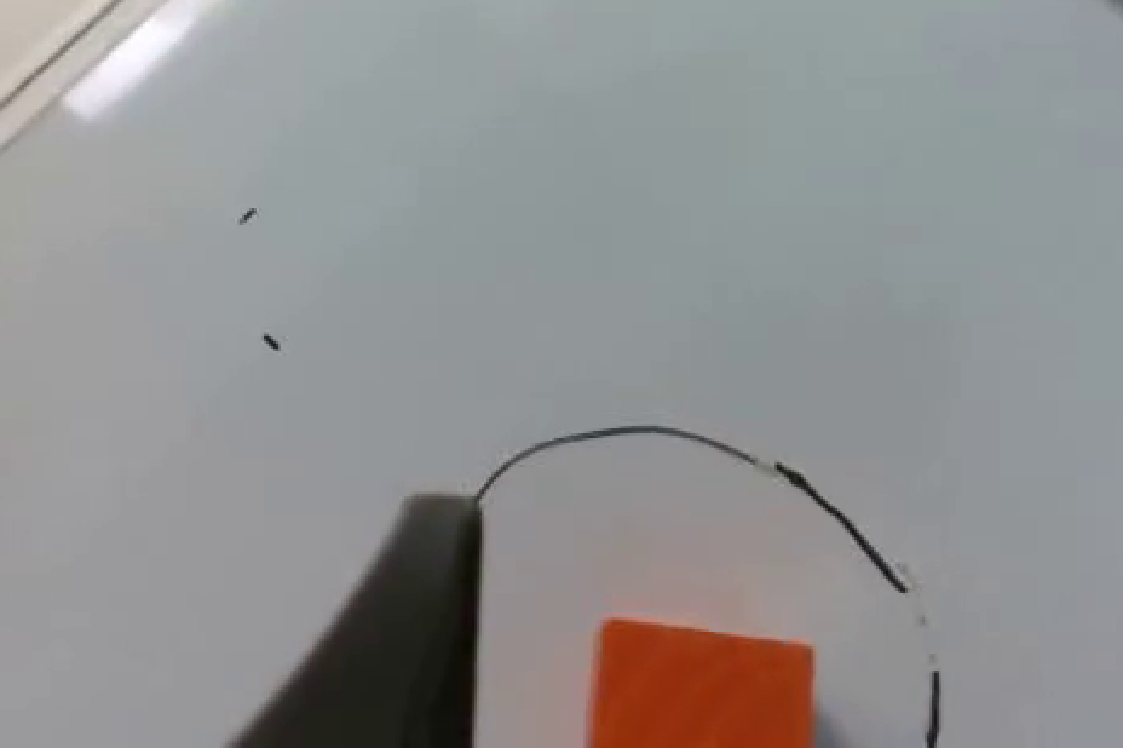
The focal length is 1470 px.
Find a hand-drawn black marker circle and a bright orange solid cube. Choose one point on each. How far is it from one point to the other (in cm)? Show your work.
Hand-drawn black marker circle: at (891, 572), depth ≈ 38.9 cm
Bright orange solid cube: at (671, 686), depth ≈ 33.1 cm
Gap across the image ≈ 6.4 cm
Depth gap = 38.9 - 33.1 = 5.8 cm
Straight-line distance = √(gap across the image² + depth gap²) = √(6.4² + 5.8²) = 8.6 cm
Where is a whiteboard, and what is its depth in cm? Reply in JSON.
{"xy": [623, 93], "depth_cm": 43.1}
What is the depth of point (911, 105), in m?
0.428
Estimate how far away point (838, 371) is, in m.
0.405
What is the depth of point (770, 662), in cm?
33.2
